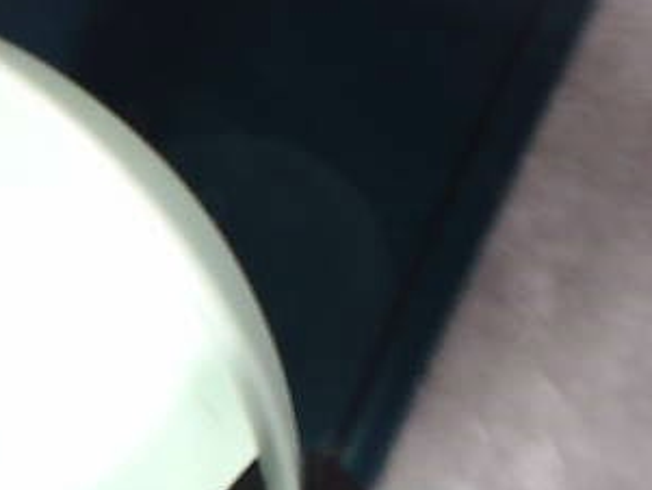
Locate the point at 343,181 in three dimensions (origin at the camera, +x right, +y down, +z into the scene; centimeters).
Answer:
(0.4, -1.5, 22.3)

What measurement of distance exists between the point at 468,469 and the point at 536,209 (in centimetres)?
6.1

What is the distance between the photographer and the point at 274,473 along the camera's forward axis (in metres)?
0.108

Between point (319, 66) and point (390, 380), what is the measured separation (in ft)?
0.241

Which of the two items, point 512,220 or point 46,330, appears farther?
point 512,220

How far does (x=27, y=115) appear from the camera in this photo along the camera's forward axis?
0.451 ft

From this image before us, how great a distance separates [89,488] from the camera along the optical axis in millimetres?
161

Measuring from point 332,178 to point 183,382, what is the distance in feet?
0.280

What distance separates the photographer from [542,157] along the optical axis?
221 mm

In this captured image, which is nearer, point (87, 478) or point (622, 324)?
point (87, 478)

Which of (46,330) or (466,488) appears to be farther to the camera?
(466,488)

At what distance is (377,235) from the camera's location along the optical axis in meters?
0.222

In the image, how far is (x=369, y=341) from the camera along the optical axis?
22.3 cm

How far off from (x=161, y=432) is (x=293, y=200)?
0.083m

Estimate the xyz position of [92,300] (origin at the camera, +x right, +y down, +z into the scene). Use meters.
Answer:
(-0.037, 0.009, 0.152)

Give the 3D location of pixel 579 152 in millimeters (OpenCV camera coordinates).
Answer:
(56, -20, 220)

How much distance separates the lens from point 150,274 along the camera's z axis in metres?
0.146

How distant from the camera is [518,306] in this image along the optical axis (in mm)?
223

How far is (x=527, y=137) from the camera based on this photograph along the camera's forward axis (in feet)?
0.720

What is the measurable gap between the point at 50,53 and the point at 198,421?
0.390 ft
